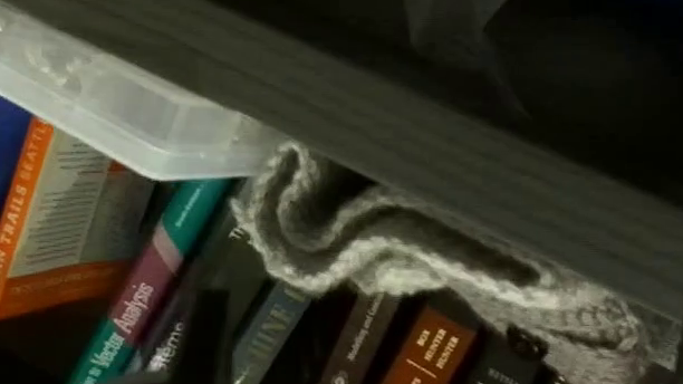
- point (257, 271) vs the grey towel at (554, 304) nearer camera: The grey towel at (554, 304)
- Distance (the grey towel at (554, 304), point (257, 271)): 0.208m
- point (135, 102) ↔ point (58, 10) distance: 0.038m
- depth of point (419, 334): 0.407m
